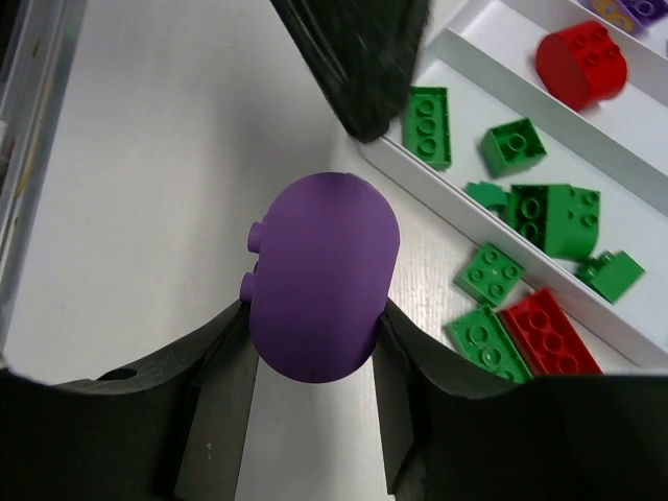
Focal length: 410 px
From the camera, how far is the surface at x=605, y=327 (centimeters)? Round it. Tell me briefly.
26 cm, roughly.
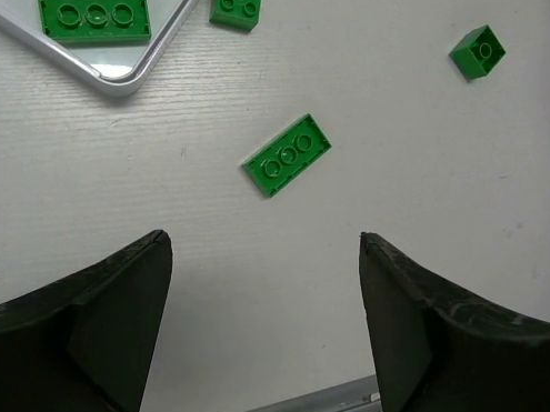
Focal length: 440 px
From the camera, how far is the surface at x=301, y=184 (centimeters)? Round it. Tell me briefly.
34 cm, roughly.
